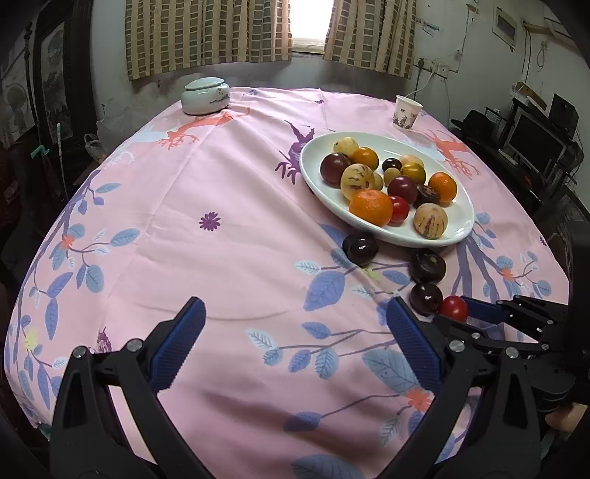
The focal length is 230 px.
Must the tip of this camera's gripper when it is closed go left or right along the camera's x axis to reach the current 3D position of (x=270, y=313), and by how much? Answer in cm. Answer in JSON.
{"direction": "left", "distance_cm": 1.9}

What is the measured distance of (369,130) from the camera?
463mm

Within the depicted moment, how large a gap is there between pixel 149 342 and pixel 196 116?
580 mm

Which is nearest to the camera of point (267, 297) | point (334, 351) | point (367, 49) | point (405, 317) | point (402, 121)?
point (405, 317)

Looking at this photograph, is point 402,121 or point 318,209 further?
point 402,121

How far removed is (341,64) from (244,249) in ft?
3.922

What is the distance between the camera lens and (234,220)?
0.245m

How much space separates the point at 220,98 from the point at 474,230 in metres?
0.616

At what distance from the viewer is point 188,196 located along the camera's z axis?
0.267 m

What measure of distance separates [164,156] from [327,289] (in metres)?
0.352

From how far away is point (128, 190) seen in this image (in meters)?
0.267

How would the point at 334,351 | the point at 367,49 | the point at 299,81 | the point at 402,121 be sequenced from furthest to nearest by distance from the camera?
the point at 299,81 → the point at 367,49 → the point at 402,121 → the point at 334,351

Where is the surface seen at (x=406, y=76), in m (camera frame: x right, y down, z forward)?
(0.575, -0.812, 0.853)

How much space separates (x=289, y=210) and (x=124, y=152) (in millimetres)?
379

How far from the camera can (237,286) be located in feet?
0.624

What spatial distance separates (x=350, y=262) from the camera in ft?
0.684

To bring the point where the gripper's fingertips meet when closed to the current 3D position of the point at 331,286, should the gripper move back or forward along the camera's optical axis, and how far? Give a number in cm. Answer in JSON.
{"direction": "forward", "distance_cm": 6.6}

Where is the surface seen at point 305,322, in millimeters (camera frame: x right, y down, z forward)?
(9, 71, 171)

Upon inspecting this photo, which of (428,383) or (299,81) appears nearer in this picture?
(428,383)

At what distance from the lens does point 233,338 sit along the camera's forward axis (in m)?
0.159

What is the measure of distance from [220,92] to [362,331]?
1.938 feet

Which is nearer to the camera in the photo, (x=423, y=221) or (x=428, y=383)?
(x=428, y=383)

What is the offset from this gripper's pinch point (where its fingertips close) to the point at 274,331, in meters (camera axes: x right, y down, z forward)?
(-0.016, 0.041, 0.035)

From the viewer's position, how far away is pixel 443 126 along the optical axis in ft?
1.815

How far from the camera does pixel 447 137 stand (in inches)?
19.11

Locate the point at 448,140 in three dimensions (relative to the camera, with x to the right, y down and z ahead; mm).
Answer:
(418, -254, 472)

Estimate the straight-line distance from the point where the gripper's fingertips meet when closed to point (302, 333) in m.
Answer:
0.056
